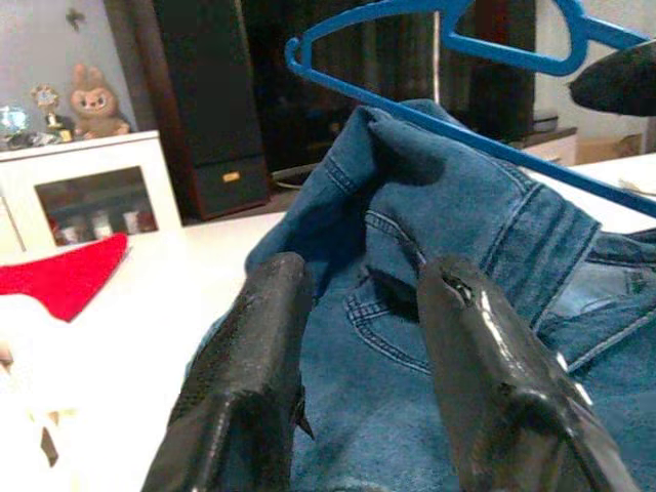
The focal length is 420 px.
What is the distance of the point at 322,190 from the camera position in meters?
0.29

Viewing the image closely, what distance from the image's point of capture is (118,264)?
536 mm

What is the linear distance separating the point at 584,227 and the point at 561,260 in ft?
0.06

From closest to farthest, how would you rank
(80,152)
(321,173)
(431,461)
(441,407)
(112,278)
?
(441,407), (431,461), (321,173), (112,278), (80,152)

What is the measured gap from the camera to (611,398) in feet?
0.61

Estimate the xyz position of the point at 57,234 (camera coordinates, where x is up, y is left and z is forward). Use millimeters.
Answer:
(39, 639, 961)

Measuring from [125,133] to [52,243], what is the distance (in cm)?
43.2

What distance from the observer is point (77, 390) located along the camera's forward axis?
0.588 ft

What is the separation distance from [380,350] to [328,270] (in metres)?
0.09

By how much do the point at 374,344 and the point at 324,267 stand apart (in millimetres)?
89

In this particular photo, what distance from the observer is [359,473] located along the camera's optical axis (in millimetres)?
153

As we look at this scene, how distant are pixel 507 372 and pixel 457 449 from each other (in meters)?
0.02

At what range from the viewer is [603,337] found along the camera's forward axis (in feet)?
0.68

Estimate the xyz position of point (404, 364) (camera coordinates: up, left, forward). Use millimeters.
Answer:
(-63, -40, 231)

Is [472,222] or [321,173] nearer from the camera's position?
[472,222]

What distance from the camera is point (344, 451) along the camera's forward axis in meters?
0.17

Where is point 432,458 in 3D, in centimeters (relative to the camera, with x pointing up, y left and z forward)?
(-7.8, -3.7, 15.5)

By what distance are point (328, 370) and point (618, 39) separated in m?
0.21

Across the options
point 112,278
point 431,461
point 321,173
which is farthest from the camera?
point 112,278

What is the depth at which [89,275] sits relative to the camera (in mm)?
484

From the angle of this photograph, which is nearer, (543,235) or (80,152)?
(543,235)

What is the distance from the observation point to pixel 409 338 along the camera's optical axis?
0.25m

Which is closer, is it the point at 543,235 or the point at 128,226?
the point at 543,235
